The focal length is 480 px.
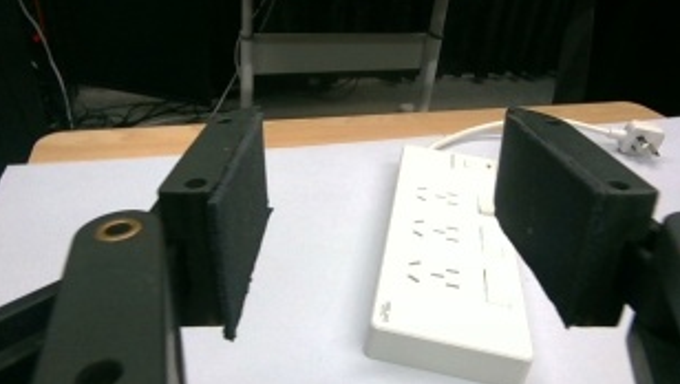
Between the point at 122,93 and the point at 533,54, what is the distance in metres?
2.076

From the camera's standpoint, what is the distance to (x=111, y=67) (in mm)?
1894

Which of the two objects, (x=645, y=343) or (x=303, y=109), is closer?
(x=645, y=343)

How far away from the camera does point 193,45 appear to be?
6.124 ft

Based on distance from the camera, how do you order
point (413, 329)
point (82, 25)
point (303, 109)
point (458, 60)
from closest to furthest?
1. point (413, 329)
2. point (82, 25)
3. point (303, 109)
4. point (458, 60)

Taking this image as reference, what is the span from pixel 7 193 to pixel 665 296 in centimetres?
41.4

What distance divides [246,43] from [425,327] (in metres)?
1.600

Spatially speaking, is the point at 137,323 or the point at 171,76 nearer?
the point at 137,323

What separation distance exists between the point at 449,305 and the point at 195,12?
1.818 m

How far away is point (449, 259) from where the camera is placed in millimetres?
307

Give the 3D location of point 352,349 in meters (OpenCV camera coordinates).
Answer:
(0.007, 0.088, 0.273)

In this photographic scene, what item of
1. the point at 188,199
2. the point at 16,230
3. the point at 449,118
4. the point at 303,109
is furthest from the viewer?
the point at 303,109

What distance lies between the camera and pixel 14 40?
119.9cm

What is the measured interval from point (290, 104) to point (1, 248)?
1.892 m

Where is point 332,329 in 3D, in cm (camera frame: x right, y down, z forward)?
(-0.4, 8.0, 28.3)

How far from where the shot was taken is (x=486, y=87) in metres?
2.554

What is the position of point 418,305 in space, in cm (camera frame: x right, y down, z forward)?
(4.4, 6.3, 27.1)

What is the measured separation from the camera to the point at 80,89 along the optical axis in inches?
78.43

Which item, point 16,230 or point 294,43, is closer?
point 16,230

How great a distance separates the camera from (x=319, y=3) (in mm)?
2027

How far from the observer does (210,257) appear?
82mm

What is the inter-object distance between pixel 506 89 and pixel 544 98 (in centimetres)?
19.9

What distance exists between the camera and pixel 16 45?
3.960ft
